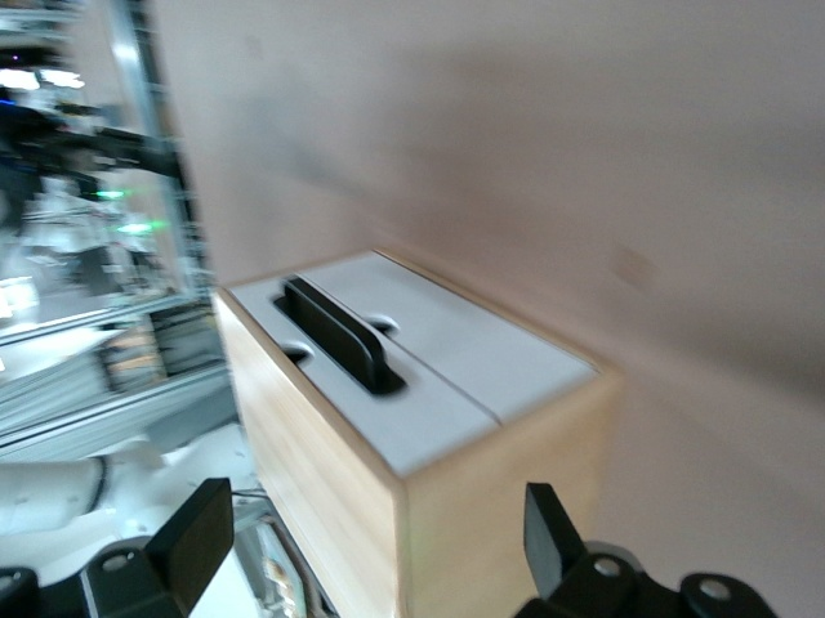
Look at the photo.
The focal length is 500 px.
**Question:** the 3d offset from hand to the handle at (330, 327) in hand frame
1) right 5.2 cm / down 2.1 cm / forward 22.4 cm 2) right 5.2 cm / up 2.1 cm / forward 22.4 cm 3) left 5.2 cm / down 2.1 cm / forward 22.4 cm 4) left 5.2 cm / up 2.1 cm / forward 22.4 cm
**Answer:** 4)

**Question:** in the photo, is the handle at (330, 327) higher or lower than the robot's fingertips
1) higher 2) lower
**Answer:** 1)

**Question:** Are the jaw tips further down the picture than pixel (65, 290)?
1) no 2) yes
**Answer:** 2)

